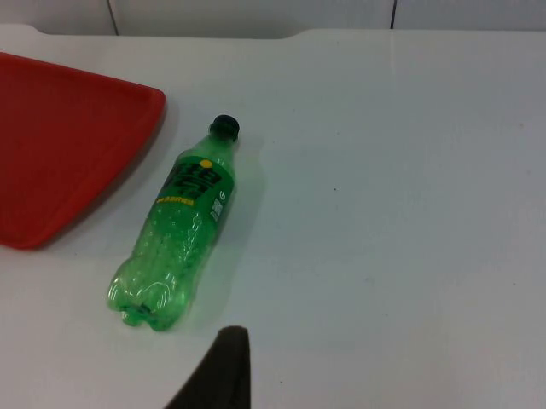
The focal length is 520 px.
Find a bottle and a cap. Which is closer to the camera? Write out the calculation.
Bottle: at (152, 287), depth ≈ 40.4 cm
Cap: at (224, 125), depth ≈ 54.3 cm
Comparison: 40.4 < 54.3
Closer to the camera: bottle
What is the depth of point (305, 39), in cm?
71.7
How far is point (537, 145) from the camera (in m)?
0.56
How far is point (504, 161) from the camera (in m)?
0.55
